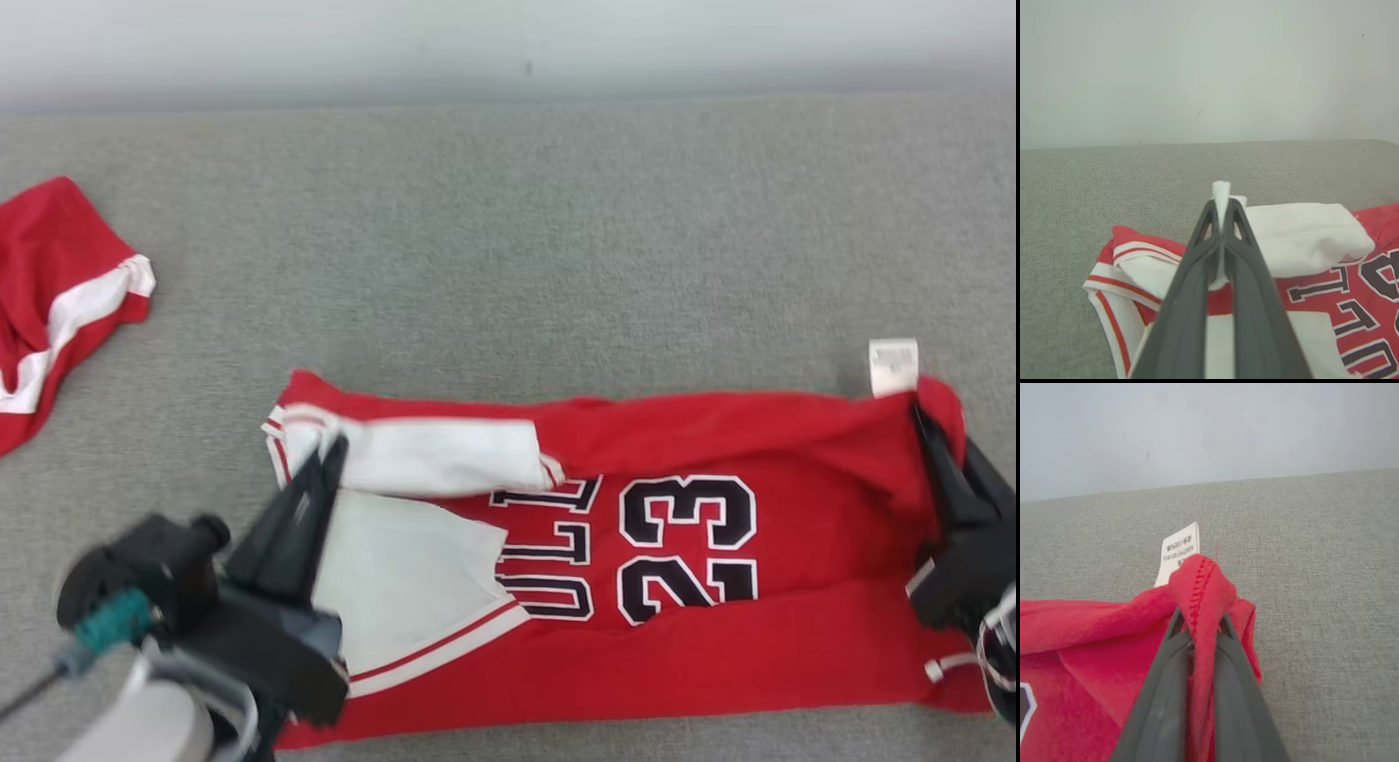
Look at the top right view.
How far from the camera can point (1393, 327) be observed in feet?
0.626

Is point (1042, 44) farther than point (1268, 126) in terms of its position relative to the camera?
No

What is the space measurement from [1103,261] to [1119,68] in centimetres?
37.0

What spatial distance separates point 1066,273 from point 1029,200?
9.8 centimetres

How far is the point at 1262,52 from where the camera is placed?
51.5 cm

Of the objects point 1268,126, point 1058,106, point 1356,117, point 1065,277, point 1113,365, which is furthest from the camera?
point 1356,117

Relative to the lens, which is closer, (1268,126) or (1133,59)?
(1133,59)

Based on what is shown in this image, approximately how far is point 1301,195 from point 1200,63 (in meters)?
0.328

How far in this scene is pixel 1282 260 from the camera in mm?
130

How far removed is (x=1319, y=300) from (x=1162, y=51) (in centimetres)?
44.4

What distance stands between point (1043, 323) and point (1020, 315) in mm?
16

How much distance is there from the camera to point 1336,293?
205mm

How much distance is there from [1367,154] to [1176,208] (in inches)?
16.30

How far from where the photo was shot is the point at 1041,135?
1.480 feet

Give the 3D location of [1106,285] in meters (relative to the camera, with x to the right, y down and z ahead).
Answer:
(-0.068, 0.063, 0.172)

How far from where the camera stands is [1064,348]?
0.491 feet

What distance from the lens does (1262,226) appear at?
13.7 centimetres

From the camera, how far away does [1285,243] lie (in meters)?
0.133

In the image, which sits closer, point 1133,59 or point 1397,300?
point 1397,300

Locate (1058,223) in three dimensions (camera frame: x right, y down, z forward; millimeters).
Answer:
(-127, 29, 220)

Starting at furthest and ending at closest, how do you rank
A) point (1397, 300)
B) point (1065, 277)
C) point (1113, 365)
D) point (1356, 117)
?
point (1356, 117) → point (1397, 300) → point (1065, 277) → point (1113, 365)

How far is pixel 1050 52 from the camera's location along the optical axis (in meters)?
0.389

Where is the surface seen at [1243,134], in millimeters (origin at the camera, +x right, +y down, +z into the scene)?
(83, -134, 616)
